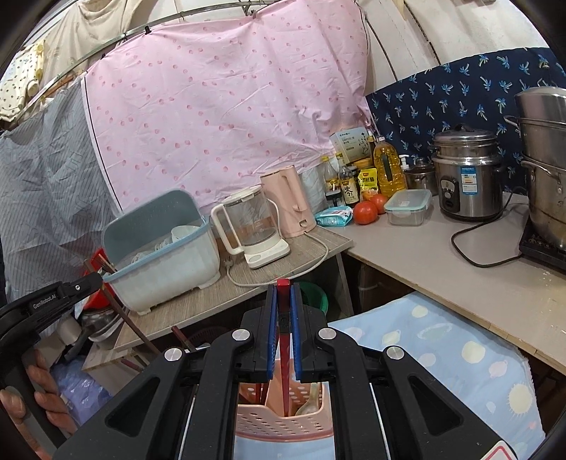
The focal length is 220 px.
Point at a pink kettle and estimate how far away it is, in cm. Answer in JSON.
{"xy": [282, 185], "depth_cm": 71.7}
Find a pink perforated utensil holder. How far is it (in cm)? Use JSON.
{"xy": [258, 422], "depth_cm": 19.4}
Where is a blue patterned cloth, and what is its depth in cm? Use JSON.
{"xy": [443, 95], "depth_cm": 54.1}
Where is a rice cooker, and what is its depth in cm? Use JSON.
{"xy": [464, 171], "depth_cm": 42.4}
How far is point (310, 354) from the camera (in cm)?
6.8
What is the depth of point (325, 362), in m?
0.065
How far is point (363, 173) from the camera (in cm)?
86.1
